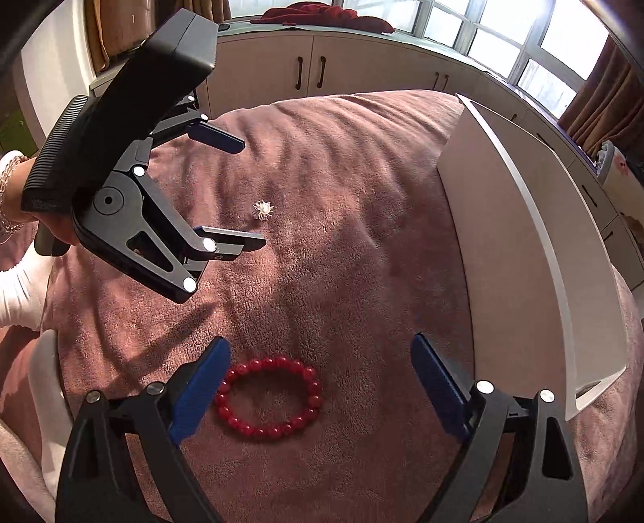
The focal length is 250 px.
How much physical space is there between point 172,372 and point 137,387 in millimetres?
38

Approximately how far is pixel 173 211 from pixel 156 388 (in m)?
0.09

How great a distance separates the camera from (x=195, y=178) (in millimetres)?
225

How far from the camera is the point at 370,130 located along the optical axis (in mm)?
283

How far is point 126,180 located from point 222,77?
0.73 meters

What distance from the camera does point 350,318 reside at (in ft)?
0.58

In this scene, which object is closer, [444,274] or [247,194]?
[444,274]

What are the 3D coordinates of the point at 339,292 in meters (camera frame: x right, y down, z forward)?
(0.013, 0.018, 0.187)

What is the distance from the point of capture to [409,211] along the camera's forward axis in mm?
229

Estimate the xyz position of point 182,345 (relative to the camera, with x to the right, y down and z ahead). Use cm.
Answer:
(-10.4, 5.8, 15.7)

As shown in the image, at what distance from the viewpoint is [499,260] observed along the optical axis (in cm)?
14.9

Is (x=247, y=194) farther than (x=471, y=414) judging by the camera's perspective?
Yes

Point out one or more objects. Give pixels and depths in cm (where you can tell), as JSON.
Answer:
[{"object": "brooch", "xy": [263, 209], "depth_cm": 21.4}, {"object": "red bead bracelet", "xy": [269, 398]}]

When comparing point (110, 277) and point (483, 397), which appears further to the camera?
point (110, 277)

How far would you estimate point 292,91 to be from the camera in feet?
2.30

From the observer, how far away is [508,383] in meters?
0.12

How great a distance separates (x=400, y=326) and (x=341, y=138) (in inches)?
8.84

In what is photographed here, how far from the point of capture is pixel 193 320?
0.17 m
